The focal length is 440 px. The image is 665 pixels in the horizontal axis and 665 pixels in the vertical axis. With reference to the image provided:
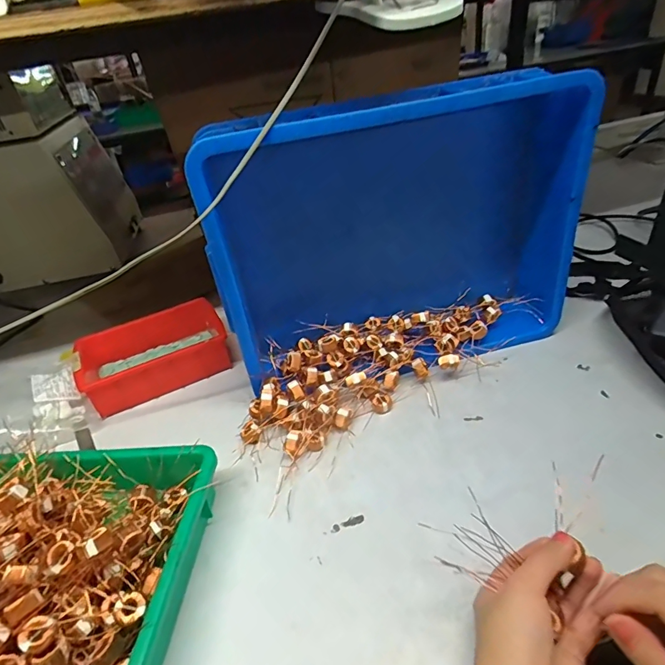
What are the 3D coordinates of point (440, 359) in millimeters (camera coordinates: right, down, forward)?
(137, 34, 554)

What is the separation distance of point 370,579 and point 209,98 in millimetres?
885

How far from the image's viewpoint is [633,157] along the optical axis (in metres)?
1.145

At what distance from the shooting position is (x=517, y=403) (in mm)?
527

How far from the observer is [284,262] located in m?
0.569

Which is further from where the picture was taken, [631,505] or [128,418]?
[128,418]

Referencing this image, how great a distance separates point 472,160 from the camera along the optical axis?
55.5cm

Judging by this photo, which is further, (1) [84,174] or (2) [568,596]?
(1) [84,174]

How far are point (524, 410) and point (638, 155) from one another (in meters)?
1.000

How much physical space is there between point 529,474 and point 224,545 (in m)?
0.313

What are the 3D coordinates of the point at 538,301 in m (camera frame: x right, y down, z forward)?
(0.280, -0.043, 0.593)

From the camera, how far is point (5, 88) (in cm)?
71.7

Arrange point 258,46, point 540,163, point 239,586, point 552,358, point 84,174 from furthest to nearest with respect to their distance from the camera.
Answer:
point 84,174 > point 258,46 > point 552,358 > point 540,163 > point 239,586

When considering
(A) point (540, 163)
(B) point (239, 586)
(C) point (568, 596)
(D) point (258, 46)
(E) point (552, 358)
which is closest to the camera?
(C) point (568, 596)

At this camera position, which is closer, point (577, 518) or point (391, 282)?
point (577, 518)

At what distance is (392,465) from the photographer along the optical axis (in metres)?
0.473

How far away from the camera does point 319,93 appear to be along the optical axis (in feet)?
2.860

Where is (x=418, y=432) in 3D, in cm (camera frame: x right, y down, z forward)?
(10.0, 11.6, 50.1)

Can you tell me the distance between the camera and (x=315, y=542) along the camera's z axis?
1.353 ft

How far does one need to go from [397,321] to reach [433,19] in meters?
0.326

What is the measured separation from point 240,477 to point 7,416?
0.340 meters

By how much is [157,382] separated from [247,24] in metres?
0.631

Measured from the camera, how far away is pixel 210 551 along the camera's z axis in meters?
0.411
